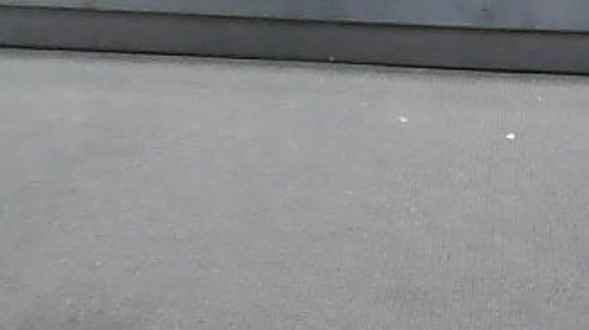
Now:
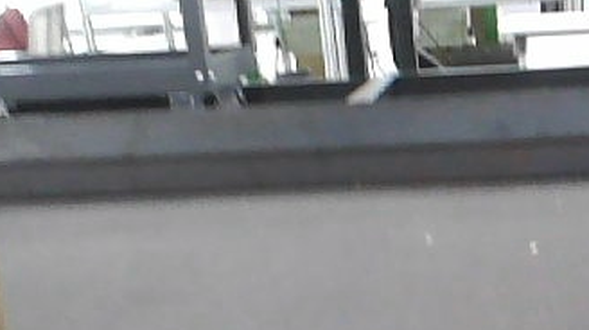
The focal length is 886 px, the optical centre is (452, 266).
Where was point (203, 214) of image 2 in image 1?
[167, 75]
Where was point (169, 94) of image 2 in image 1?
out of view
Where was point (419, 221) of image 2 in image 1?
[393, 102]
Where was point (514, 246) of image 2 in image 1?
[490, 133]
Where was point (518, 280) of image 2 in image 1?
[491, 166]
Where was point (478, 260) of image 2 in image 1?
[452, 144]
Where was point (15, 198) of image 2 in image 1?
out of view
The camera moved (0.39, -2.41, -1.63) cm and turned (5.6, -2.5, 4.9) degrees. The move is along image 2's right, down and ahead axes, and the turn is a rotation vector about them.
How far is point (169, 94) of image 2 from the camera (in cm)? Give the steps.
Same point in image 1: out of view, so can't triangulate
Estimated depth: about 162.9 cm
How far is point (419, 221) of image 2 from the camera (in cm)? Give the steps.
Same point in image 1: (393, 102)
Lens distortion: small
With the camera's turn undone = (393, 102) rotated by (-5.6, 2.5, -4.9) degrees = (422, 194)
Disparity in y = 194 - 221 = -27 px
Pixels from centre = 194 - 266 = -72 px
Depth = (focal length * move down - pixels from centre * move ahead) / disparity = (886 * (-2.41) - (-72) * (-1.63)) / (-27) = (-2135.26 - 117.36) / (-27) = -2252.62 / (-27) = 83.4 cm
